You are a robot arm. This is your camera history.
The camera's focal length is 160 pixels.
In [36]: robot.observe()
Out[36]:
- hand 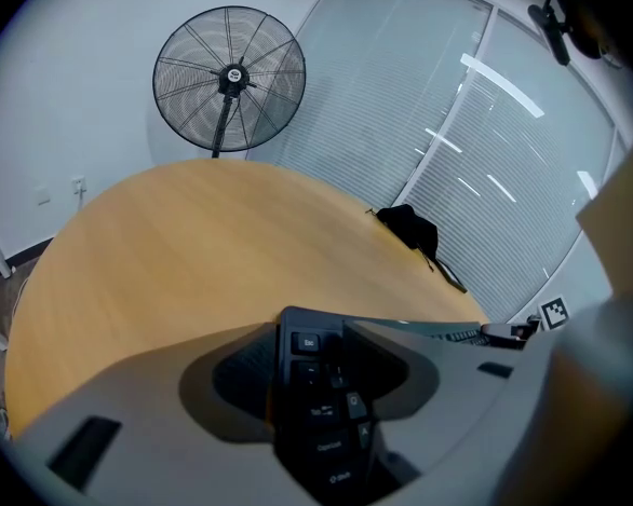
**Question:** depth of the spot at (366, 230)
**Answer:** The depth is 15.9 inches.

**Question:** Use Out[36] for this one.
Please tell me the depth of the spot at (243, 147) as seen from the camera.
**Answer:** Around 29.6 inches.

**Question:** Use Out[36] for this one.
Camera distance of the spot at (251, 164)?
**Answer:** That's 16.7 inches.

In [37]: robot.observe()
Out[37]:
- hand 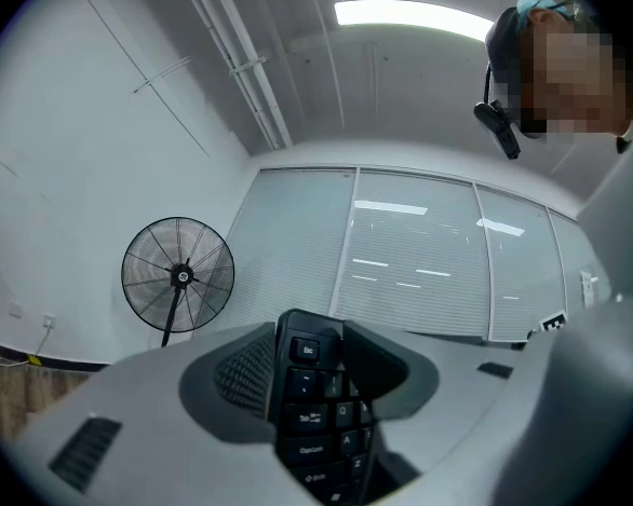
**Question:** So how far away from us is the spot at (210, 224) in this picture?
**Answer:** The camera is 50.9 inches from the spot at (210, 224).

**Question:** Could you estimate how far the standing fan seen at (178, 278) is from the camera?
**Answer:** It's 32.6 inches away.

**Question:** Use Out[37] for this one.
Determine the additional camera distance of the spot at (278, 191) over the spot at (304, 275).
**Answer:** Just about 13.5 inches.

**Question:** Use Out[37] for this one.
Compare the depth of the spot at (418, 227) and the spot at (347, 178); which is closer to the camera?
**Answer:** the spot at (418, 227)

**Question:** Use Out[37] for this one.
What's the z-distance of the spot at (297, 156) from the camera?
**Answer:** 61.7 inches from the camera.

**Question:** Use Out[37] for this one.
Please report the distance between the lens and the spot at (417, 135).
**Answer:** I'd say 54.7 inches.

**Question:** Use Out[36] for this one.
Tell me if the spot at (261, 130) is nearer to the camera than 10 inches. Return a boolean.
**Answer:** False

